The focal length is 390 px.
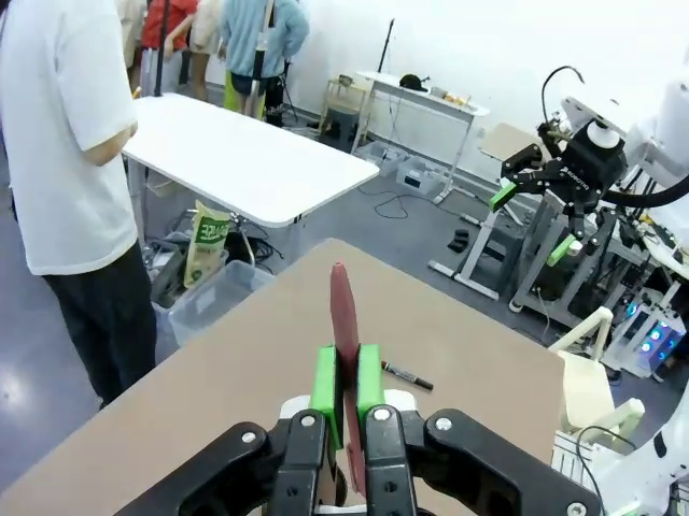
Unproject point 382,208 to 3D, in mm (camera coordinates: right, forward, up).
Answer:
(306, 3217, 483)

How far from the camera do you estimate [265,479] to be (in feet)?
0.326

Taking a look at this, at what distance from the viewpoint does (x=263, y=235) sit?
98.29 inches

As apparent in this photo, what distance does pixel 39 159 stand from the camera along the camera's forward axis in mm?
578

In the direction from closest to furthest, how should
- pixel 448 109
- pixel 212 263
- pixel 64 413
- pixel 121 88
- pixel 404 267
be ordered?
pixel 121 88 < pixel 64 413 < pixel 212 263 < pixel 404 267 < pixel 448 109

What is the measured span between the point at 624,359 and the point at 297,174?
8.229 ft

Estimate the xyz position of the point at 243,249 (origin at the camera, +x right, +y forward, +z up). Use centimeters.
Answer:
(-56.6, 211.6, 8.9)

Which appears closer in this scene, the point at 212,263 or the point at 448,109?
the point at 212,263

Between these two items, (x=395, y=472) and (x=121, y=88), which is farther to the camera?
(x=121, y=88)

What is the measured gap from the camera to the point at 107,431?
1.382ft

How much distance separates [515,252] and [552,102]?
1.911m

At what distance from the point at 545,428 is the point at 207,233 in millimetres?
1644

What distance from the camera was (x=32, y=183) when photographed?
60.2 centimetres

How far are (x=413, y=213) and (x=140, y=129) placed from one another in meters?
2.443

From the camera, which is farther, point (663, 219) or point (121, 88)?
point (663, 219)

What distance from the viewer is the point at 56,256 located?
0.705 m

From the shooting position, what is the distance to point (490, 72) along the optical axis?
11.433 ft

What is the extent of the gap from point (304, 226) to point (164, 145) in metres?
1.612

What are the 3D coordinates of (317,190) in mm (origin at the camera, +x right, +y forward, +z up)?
(-81, 1088, 212)

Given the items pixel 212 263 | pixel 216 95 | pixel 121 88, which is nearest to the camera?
pixel 121 88

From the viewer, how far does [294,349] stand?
0.623 m

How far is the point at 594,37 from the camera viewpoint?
275.7 cm

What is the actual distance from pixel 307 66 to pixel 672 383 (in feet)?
16.786
